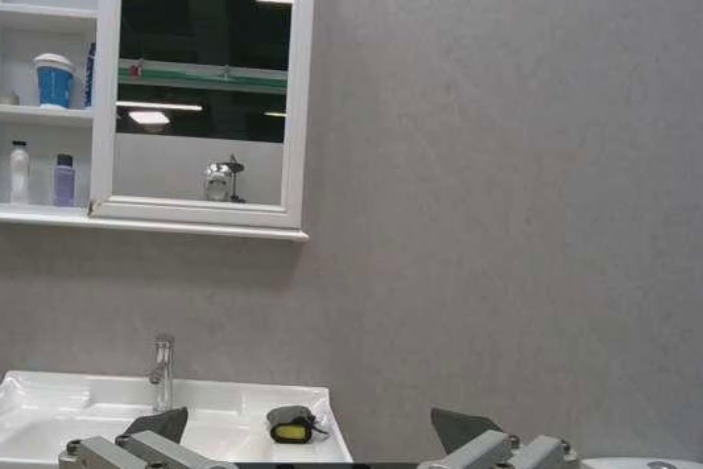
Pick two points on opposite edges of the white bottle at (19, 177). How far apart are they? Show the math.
Physical size ≈ 14.1 cm
Edge pixels: (19, 142), (19, 202)
Size in the image = 202 - 142 = 60 px
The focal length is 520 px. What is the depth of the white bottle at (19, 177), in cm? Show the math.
Depth = focal length × physical size / size in the image = 520 × 14.1 / 60 = 122.2 cm
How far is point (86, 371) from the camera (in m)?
1.286
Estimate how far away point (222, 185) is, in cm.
118.5
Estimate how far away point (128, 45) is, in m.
1.143
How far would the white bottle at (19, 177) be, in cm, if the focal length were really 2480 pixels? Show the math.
Depth = focal length × physical size / size in the image = 2480 × 14.1 / 60 = 582.8 cm
